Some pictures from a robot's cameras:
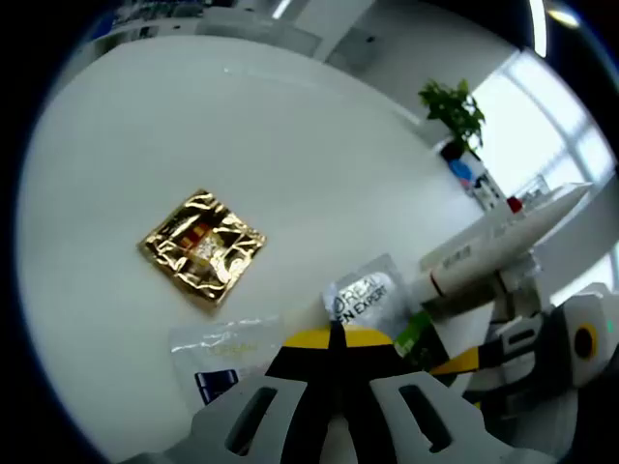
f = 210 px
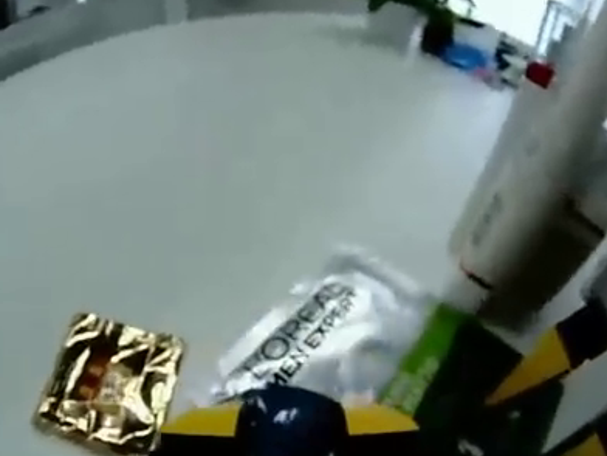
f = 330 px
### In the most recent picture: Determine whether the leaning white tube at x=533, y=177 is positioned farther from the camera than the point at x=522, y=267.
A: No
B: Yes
A

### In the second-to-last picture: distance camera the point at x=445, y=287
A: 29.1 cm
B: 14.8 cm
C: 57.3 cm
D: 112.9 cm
B

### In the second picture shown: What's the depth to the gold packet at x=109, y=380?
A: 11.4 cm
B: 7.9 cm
A

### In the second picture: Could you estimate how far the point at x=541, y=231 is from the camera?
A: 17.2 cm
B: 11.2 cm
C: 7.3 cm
B

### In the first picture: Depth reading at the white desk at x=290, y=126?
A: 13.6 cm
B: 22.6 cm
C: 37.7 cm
B

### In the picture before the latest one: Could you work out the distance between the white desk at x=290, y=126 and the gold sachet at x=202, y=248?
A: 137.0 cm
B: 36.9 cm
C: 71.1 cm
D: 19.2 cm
D

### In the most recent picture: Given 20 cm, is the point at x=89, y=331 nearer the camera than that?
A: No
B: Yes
B

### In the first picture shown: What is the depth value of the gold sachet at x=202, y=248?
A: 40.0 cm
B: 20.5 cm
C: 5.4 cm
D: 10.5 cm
D

